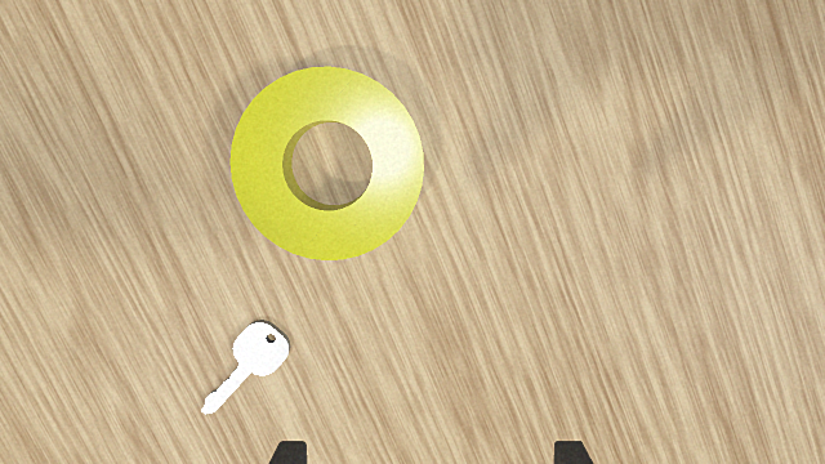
With 0.051 metres more along my pointing direction, would I still be short of the key @ (252,358)? Format: JSON

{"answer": true}

How far ahead, along the approach direction, is the spot at pixel (302,177) from the gripper fingers? (in m) Format: JSON

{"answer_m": 0.112}

The spot at pixel (462,262): lateral and vertical shift needed to align the TCP? (in m) Format: JSON Count left and down as positive.

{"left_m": -0.014, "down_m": -0.019}

How big is the gap between the gripper tips and the roll of tape @ (277,183)? (in m) Format: JSON

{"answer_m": 0.119}

hmm, the key @ (252,358)... left of my hand or right? Format: JSON

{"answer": "left"}

